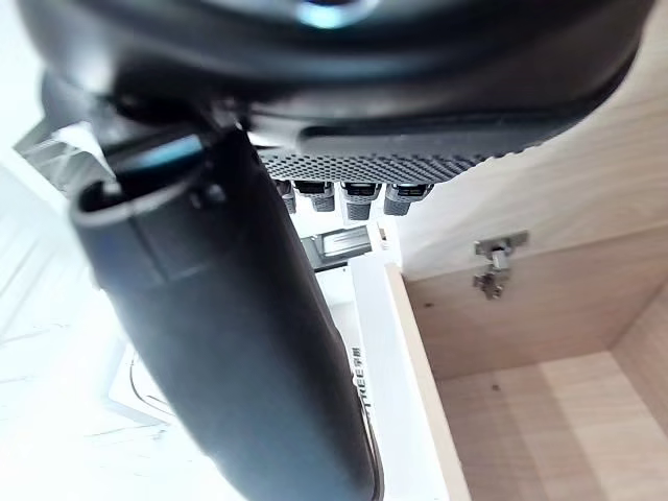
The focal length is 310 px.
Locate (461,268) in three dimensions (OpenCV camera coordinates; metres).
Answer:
(0.131, 0.017, 0.340)

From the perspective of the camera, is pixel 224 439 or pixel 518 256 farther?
pixel 518 256

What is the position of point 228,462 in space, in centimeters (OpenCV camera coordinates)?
(-2.3, 4.3, 6.5)

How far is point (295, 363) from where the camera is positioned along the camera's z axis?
59 mm

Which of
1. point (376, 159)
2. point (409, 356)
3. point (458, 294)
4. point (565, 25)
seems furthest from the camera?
point (458, 294)

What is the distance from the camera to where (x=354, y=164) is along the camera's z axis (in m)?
0.081

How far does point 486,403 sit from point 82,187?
57.6 centimetres

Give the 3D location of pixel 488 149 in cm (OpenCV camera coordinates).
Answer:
(3.0, -2.1, 6.5)

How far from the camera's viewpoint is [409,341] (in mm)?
281

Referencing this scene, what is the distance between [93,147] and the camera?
0.049 meters

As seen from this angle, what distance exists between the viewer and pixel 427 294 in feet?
1.181

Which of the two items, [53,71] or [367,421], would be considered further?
[367,421]

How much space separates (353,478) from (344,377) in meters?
0.027

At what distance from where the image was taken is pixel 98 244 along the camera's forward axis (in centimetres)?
4.5

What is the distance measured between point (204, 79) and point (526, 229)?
33.7 cm

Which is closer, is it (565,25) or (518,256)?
(565,25)

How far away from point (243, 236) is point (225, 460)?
48 mm

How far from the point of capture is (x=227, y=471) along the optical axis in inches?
2.62

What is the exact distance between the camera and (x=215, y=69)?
4.5 cm

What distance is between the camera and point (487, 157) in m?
0.069

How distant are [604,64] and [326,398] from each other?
0.249 ft

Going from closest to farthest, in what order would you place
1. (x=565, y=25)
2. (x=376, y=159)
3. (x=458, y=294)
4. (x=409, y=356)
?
1. (x=565, y=25)
2. (x=376, y=159)
3. (x=409, y=356)
4. (x=458, y=294)

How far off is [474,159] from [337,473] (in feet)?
0.256
